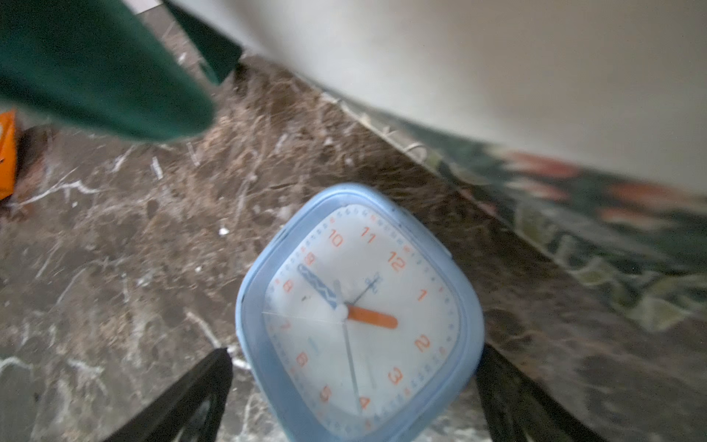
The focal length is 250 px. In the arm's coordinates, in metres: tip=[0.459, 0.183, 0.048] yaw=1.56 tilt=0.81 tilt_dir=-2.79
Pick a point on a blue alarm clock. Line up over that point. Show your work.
Blue alarm clock: pixel (359, 319)
Going straight down, the gripper lands at: (355, 358)
Offset right in the picture ≈ 0.002 m
Offset up in the picture ≈ 0.013 m
Picture right, in the arm's axes = (cos(yaw), sin(yaw)) = (cos(1.56), sin(1.56)) = (0.011, 1.000)
Picture up, in the arm's axes = (-sin(yaw), cos(yaw)) = (-1.000, 0.011)
Move = offset right * picture right + offset up * picture up = 0.002 * (0.011, 1.000) + 0.013 * (-1.000, 0.011) = (-0.013, 0.002) m
Target = tip + move = (0.459, 0.183) + (-0.013, 0.002) = (0.446, 0.185) m
Distance to move = sqrt((-0.013)^2 + 0.002^2) = 0.013 m
Lined up before moving (within 0.02 m)? 0.013 < 0.02, so yes
